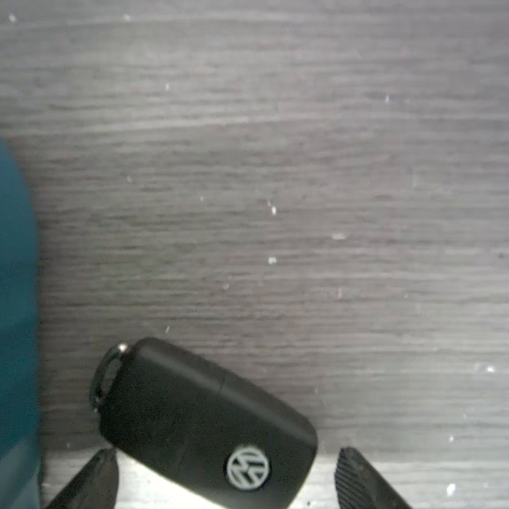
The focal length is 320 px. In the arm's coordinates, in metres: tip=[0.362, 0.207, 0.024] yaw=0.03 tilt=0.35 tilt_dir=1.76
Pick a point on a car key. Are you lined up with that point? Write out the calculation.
Car key: at (192, 420)
Going straight down, the gripper lands at: (239, 462)
Gap right in the image ≈ -0.015 m
Gap up in the image ≈ 0.013 m
Image right, in the arm's axes = (cos(yaw), sin(yaw)) = (cos(0.03), sin(0.03)) = (1.000, 0.030)
Image up, in the arm's axes = (-sin(yaw), cos(yaw)) = (-0.030, 1.000)
Move = gap right × image right + gap up × image up = -0.015 × (1.000, 0.030) + 0.013 × (-0.030, 1.000) = (-0.015, 0.013) m
Target = tip + move = (0.362, 0.207) + (-0.015, 0.013) = (0.347, 0.220) m
Distance to move = √((-0.015)² + 0.013²) = 0.01985 m
Lined up (within 0.02 m)? 0.01985 < 0.02, so yes
